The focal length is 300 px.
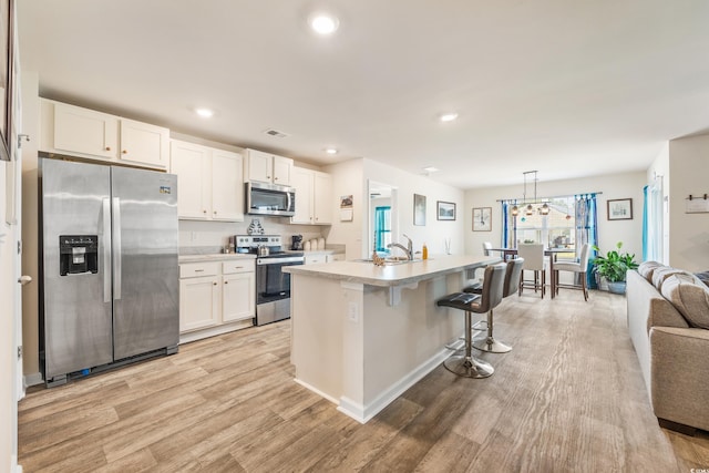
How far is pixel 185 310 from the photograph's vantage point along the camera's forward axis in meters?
3.13

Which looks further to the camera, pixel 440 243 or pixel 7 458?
pixel 440 243

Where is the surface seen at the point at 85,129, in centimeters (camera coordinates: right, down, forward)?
(-238, -95, 263)

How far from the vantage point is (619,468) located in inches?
57.9

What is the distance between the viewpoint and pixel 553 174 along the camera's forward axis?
5.91m

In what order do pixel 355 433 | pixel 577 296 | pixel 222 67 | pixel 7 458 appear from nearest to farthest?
pixel 7 458 → pixel 355 433 → pixel 222 67 → pixel 577 296

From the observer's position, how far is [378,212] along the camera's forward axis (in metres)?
9.03

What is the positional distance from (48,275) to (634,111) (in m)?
5.36

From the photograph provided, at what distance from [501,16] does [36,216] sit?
3545mm

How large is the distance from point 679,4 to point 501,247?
6.27 m

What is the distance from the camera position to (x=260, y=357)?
2.82 metres

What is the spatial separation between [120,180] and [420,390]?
3032 millimetres

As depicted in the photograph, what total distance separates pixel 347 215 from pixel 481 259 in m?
2.37

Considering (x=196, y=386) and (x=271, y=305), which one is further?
(x=271, y=305)

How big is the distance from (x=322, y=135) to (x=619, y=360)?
3785 mm

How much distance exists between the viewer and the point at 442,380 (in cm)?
236

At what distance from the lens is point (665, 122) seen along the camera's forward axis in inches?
125

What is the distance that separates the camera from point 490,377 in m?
2.40

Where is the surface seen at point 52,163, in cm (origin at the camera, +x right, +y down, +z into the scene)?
(-232, -56, 229)

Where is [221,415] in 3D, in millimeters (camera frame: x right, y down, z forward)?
(-862, 1158, 1921)

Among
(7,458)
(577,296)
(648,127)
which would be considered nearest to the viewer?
(7,458)

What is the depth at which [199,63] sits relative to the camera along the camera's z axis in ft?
7.04

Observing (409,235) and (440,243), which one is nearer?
(409,235)
